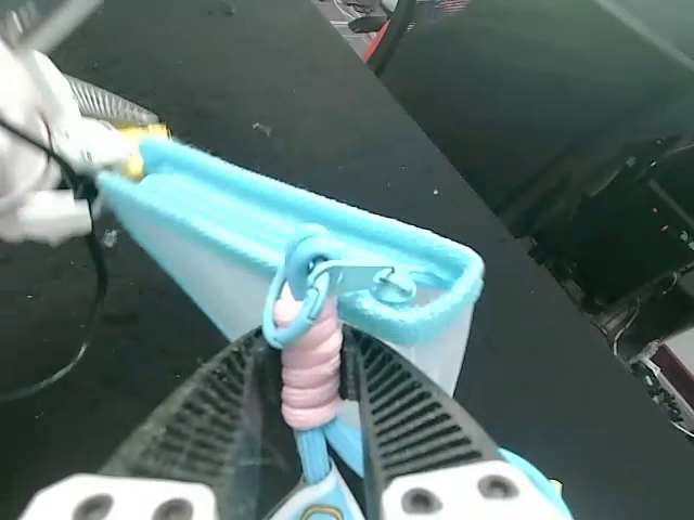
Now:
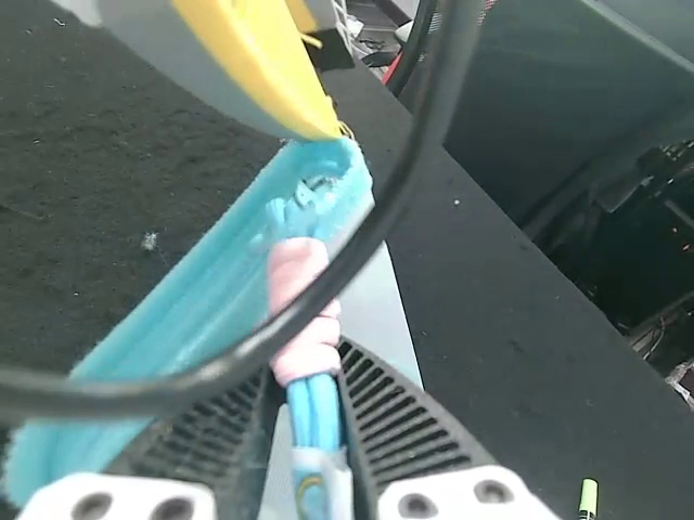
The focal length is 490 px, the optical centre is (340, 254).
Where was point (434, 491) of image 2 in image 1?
on the gripper
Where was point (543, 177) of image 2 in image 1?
[527, 160]
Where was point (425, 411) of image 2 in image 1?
on the gripper
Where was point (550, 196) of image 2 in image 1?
[533, 179]
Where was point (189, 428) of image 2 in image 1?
on the gripper
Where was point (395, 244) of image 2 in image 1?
hidden
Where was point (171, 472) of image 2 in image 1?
on the gripper
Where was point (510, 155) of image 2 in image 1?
[495, 136]
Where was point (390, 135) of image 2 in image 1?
[371, 119]
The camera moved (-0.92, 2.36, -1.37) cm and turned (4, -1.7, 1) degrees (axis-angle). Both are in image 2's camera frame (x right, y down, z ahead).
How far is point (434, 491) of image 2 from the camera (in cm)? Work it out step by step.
Same point in image 1: it moves with the camera, so can't triangulate
Estimated depth ≈ 7.6 cm
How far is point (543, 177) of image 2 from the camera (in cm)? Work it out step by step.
Same point in image 1: (527, 160)
Lens distortion: small
With the camera's turn undone = (527, 160) rotated by (-4, 1.7, -1) degrees = (540, 191)
Shift in y = 191 - 177 = 14 px
Pixels from centre = 191 - 254 = -63 px
Depth = (focal length * move down - pixels from centre * move ahead) / shift = (490 * 2.36 - (-63) * (-1.37)) / 14 = (1156.4 - 86.31) / 14 = 1070.09 / 14 = 76.4 cm
